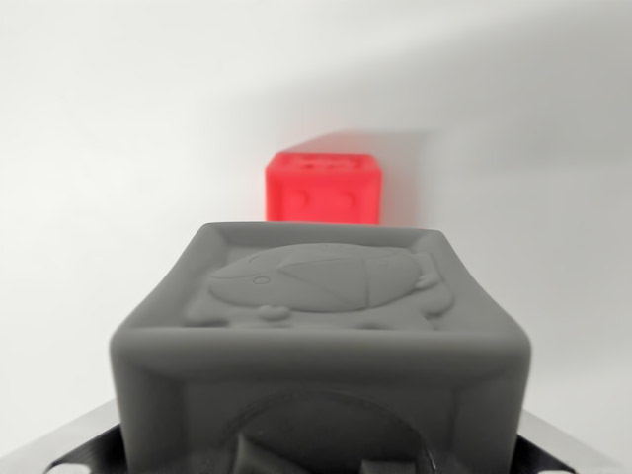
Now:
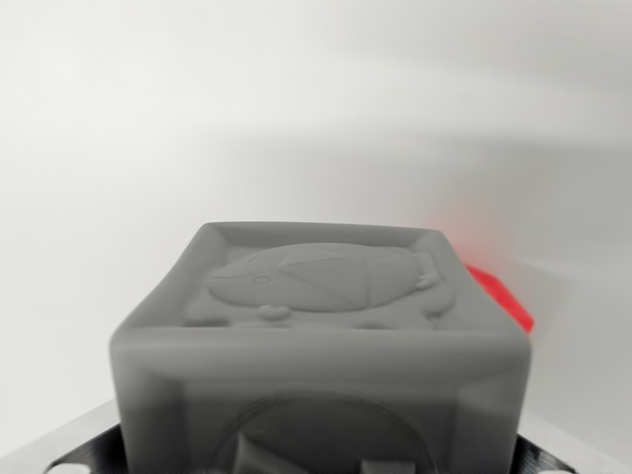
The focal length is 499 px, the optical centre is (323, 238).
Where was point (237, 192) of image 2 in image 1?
[108, 170]
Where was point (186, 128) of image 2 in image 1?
[40, 132]
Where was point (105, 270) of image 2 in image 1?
[33, 283]
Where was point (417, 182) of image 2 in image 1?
[256, 96]
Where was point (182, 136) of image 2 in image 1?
[40, 140]
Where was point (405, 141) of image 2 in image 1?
[228, 64]
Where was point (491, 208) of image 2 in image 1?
[334, 93]
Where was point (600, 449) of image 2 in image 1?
[552, 283]
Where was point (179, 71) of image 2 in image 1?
[12, 85]
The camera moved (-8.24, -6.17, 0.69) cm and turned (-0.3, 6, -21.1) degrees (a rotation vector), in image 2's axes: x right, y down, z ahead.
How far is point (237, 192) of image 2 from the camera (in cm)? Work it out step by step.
Match in image 1: (108, 170)
Lens distortion: small
Corrected for the turn = (108, 170) rotated by (0.3, -6, 21.1) degrees = (86, 78)
Disparity in x = 86 - 237 = -151 px
Pixels from centre = 86 - 323 = -237 px
Depth = (focal length * move right - pixels from centre * move ahead) / disparity = (499 * (-8.24) - (-237) * 0.69) / (-151) = (-4111.76 - (-163.53)) / (-151) = -3948.23 / (-151) = 26.1 cm
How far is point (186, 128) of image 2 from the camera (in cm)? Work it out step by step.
Match in image 1: (40, 132)
Lens distortion: small
Corrected for the turn = (40, 132) rotated by (0.3, -6, 21.1) degrees = (30, 12)
Disparity in x = 30 - 186 = -156 px
Pixels from centre = 30 - 323 = -293 px
Depth = (focal length * move right - pixels from centre * move ahead) / disparity = (499 * (-8.24) - (-293) * 0.69) / (-156) = (-4111.76 - (-202.17)) / (-156) = -3909.59 / (-156) = 25.1 cm
